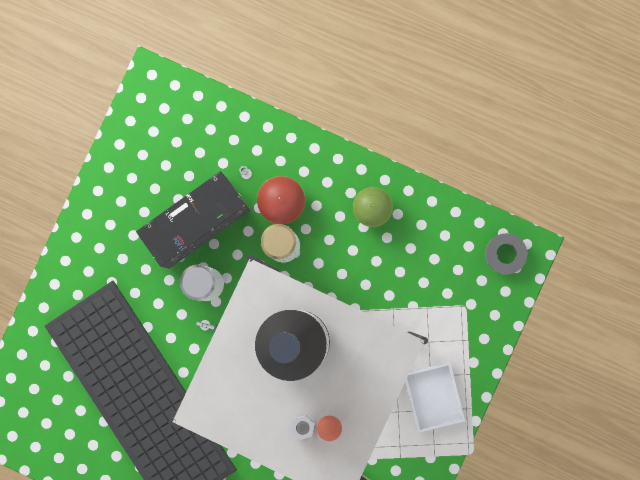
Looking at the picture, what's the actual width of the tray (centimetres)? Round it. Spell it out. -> Seven centimetres
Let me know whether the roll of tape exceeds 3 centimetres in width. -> Yep
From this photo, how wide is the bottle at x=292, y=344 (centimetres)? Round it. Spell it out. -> Eight centimetres
